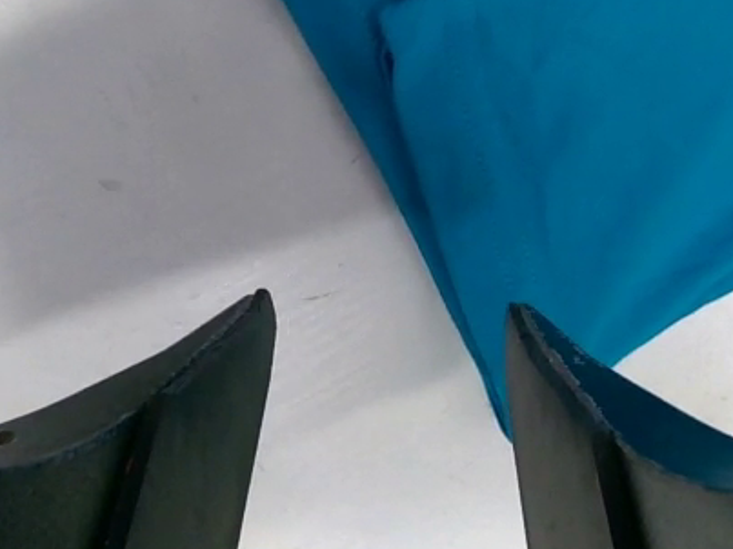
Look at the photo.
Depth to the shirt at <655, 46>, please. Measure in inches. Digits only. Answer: 6.9
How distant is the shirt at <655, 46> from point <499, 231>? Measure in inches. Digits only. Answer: 2.5
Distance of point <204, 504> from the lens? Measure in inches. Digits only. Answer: 4.3
